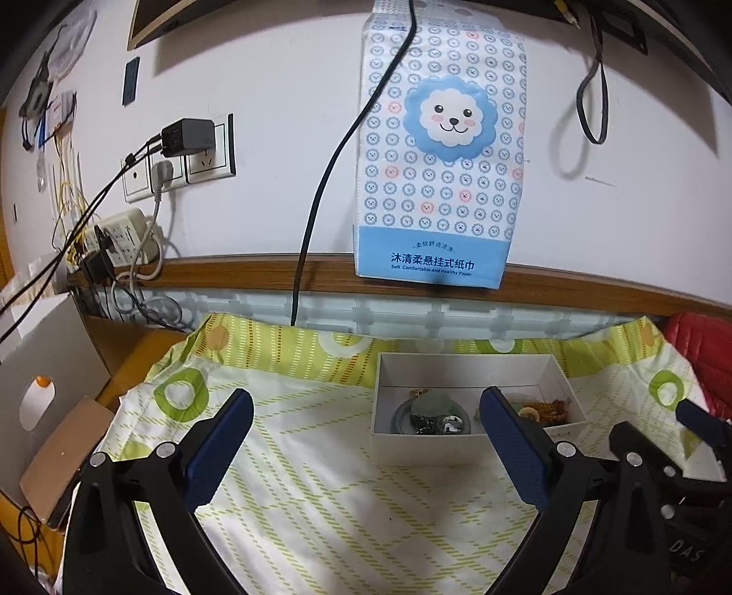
farther one between the grey-green dish at (x=427, y=412) and the green-and-white patterned cloth at (x=320, y=480)	The grey-green dish.
more remote of the spot at pixel (x=517, y=251) and the spot at pixel (x=386, y=404)	The spot at pixel (x=517, y=251).
the spot at pixel (x=445, y=177) camera range	0.21 meters.
camera range gap the spot at pixel (x=374, y=332) over the spot at pixel (x=212, y=454)	0.31 meters.
Distance (the green-and-white patterned cloth at (x=320, y=480), the spot at pixel (x=411, y=193))	0.25 meters.
